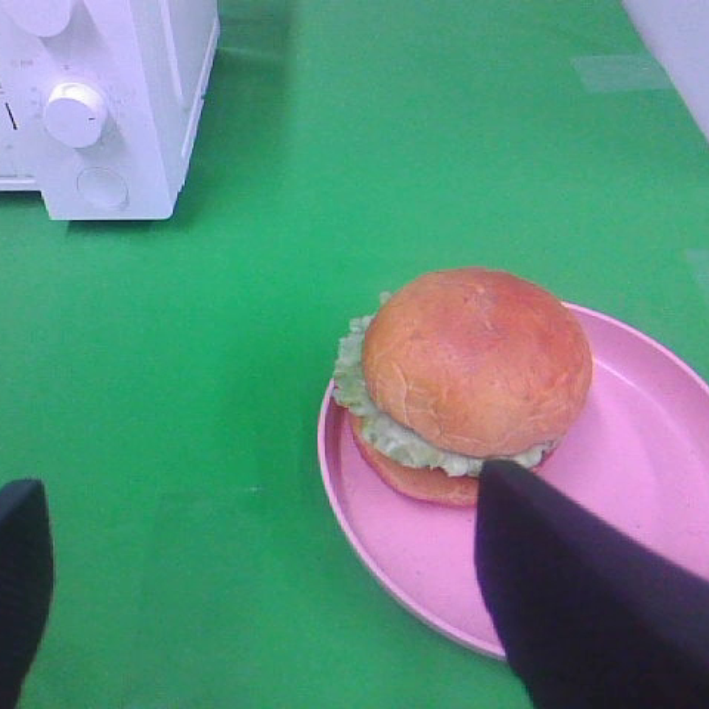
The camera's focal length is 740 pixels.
Need the left-right offset of the burger at column 471, row 362 wrt the fingertips.
[A] right by 102 millimeters
[B] left by 102 millimeters
=> A
Is the shallow pink bowl at column 663, row 445 less than 570 millimeters away from the gripper tips or not?
[A] No
[B] Yes
=> B
Say the depth of the burger at column 471, row 362.
[A] 328 millimeters
[B] 814 millimeters
[C] 1282 millimeters
[D] 516 millimeters
=> A
